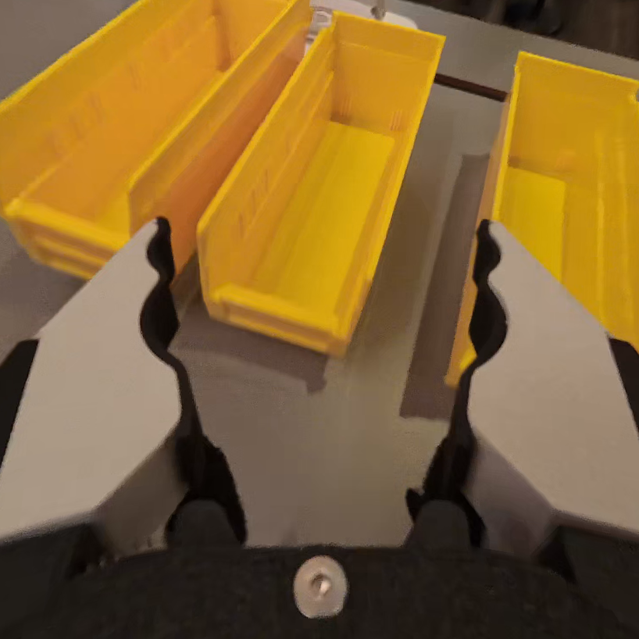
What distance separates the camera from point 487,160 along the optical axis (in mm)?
459

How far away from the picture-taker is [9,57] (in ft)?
1.60

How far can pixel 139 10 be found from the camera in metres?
0.33

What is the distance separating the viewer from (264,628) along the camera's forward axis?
2.00 inches

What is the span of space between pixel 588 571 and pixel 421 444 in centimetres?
26.9

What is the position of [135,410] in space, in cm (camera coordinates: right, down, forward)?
(-2.9, 1.3, 7.6)

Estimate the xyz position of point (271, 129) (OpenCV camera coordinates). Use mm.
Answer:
(-34, -138, 323)

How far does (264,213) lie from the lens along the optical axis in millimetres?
354

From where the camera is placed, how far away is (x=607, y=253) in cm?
33.4

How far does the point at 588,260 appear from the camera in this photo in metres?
0.36

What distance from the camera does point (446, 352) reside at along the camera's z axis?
1.156ft

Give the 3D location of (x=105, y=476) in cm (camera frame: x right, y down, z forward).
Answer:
(-2.9, 2.1, 6.8)

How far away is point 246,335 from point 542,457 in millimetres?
293

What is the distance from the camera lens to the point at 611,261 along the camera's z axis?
0.33 m

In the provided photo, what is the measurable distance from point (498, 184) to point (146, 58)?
288mm
